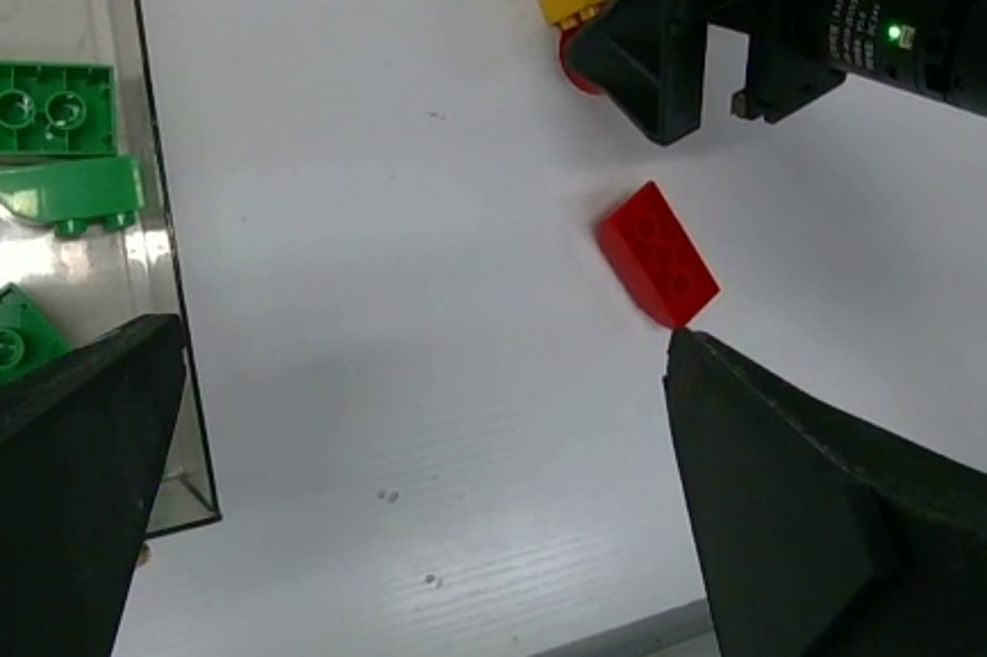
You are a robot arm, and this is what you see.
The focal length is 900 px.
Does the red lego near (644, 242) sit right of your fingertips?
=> yes
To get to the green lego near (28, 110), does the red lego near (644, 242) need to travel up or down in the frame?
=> up
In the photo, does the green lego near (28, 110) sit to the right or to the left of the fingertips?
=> left
